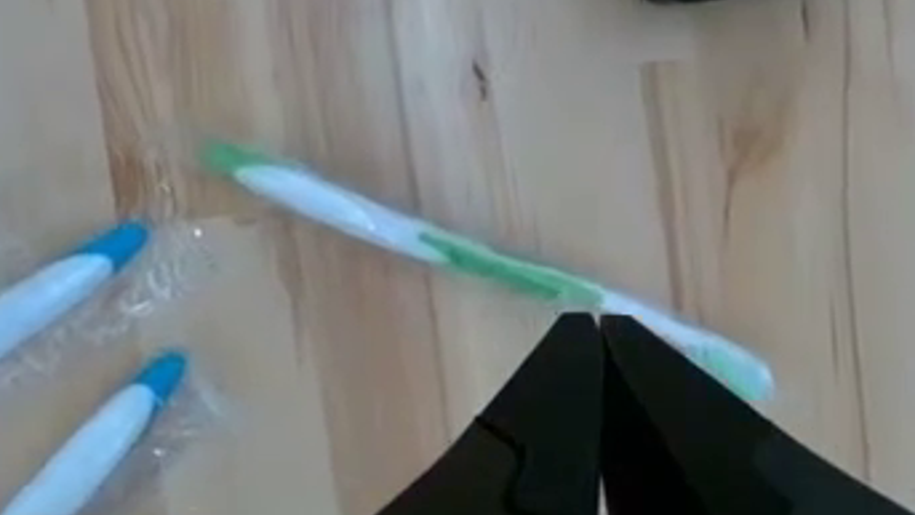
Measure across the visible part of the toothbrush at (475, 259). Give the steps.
Real size: about 19.0 cm
Edge pixels: (207, 149), (772, 382)
Size in pixels = sqrt((772 - 207)^2 + (382 - 149)^2) = 611 px
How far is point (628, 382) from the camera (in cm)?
8.4
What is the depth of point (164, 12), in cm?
22.4
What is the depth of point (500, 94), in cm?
25.7
